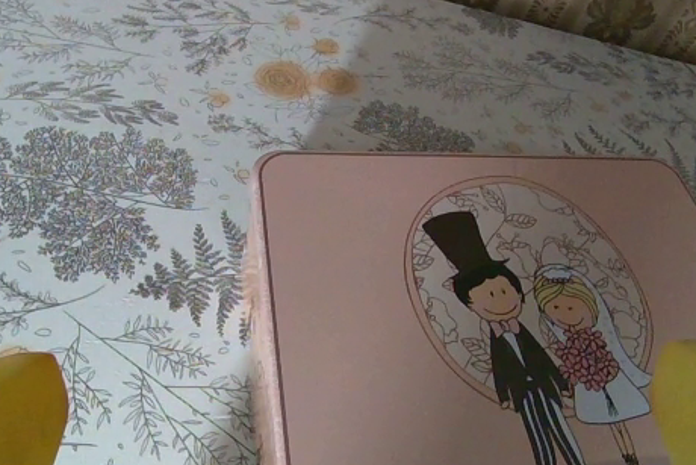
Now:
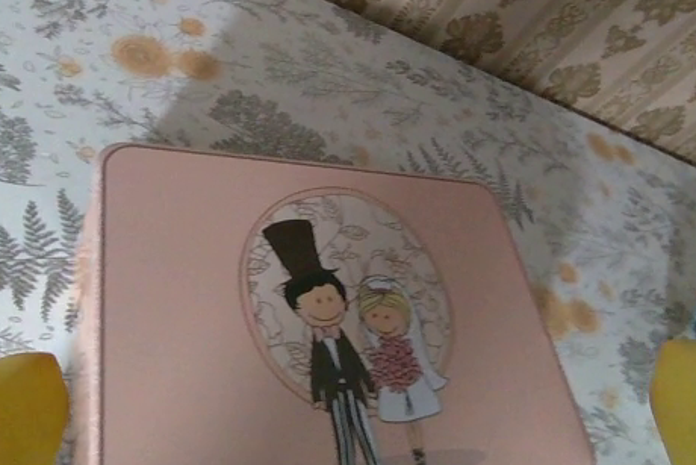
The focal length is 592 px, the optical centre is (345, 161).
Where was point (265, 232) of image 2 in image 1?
[425, 227]
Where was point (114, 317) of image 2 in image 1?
[285, 318]
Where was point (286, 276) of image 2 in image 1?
[453, 270]
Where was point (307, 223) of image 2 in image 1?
[469, 214]
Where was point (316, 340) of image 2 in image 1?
[495, 335]
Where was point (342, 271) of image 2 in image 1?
[513, 262]
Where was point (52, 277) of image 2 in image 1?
[223, 294]
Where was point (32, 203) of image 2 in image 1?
[199, 226]
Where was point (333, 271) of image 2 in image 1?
[504, 262]
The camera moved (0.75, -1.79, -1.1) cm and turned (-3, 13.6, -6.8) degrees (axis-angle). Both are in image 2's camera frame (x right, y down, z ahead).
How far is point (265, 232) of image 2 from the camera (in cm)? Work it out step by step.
Match in image 1: (425, 227)
Lens distortion: small
Corrected for the turn = (425, 227) rotated by (3, -13.6, 6.8) degrees = (278, 196)
Shift in y = 196 - 232 = -36 px
Pixels from centre = 196 - 161 = 35 px
Depth = (focal length · move down - pixels from centre · move ahead) / shift = (592 · (-1.79) - 35 · (-1.1)) / (-36) = (-1059.68 - (-38.5)) / (-36) = -1021.18 / (-36) = 28.4 cm
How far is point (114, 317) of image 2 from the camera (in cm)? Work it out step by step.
Match in image 1: (285, 318)
Lens distortion: small
Corrected for the turn = (285, 318) rotated by (3, -13.6, 6.8) degrees = (121, 276)
Shift in y = 276 - 317 = -41 px
Pixels from centre = 276 - 161 = 115 px
Depth = (focal length · move down - pixels from centre · move ahead) / shift = (592 · (-1.79) - 115 · (-1.1)) / (-41) = (-1059.68 - (-126.5)) / (-41) = -933.18 / (-41) = 22.8 cm
